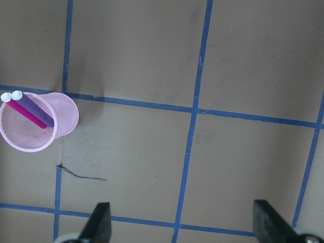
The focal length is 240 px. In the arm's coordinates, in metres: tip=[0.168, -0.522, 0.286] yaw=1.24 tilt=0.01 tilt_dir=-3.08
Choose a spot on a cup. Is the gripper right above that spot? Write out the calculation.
Cup: pixel (64, 117)
Where the gripper would land: (170, 136)
Error right in the picture ≈ -0.175 m
Error up in the picture ≈ 0.046 m
Picture right, in the arm's axes = (cos(yaw), sin(yaw)) = (cos(1.24), sin(1.24)) = (0.325, 0.946)
Picture up, in the arm's axes = (-sin(yaw), cos(yaw)) = (-0.946, 0.325)
Move = error right · picture right + error up · picture up = -0.175 · (0.325, 0.946) + 0.046 · (-0.946, 0.325) = (-0.100, -0.151) m
Goal = tip + move = (0.168, -0.522) + (-0.100, -0.151) = (0.068, -0.673) m
Distance to move = √((-0.100)² + (-0.151)²) = 0.181 m
Lined up (within 0.02 m)? 0.181 ≥ 0.02, so no
